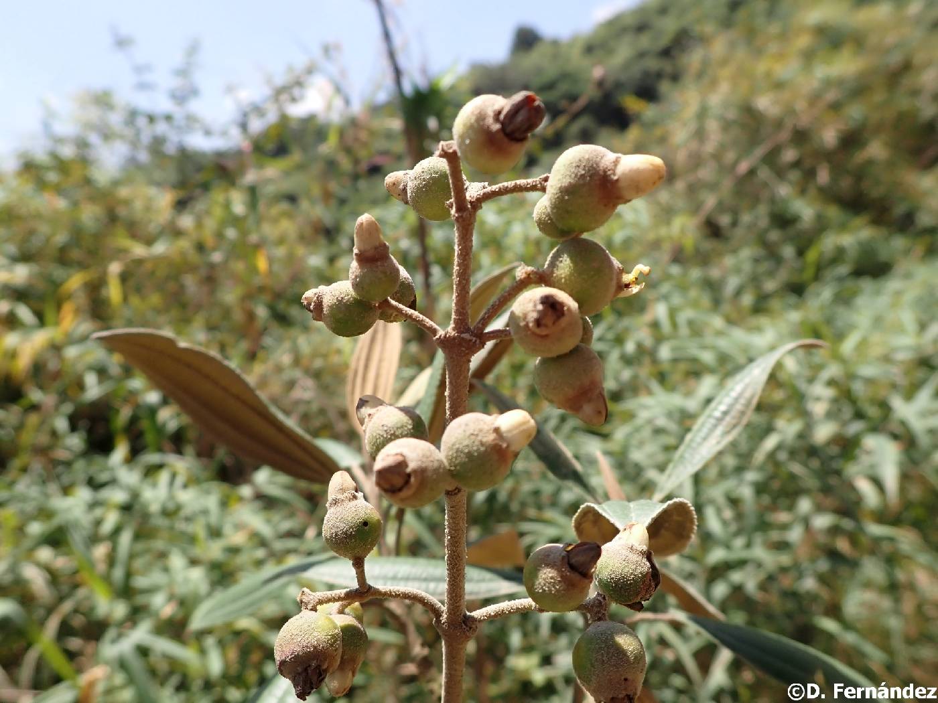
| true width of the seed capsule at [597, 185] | 8 millimetres |
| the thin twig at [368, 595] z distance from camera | 97 millimetres |
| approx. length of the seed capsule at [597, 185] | 13 millimetres |
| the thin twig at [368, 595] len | 17 millimetres |
